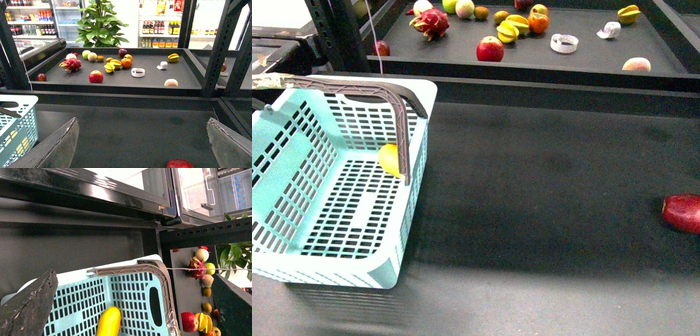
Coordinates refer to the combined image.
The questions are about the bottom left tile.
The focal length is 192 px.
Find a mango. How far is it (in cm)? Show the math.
Pixel: (108, 328)
Endpoints: (98, 326), (118, 331)
Size in the image = sqrt((118 - 98)^2 + (331 - 326)^2) = 21 px
Actual size ≈ 6.2 cm
Distance = focal length * actual size / size in the image = 192 * 6.2 / 21 = 56.7 cm
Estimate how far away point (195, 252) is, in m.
1.268
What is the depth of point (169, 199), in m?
0.734
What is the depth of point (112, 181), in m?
0.471
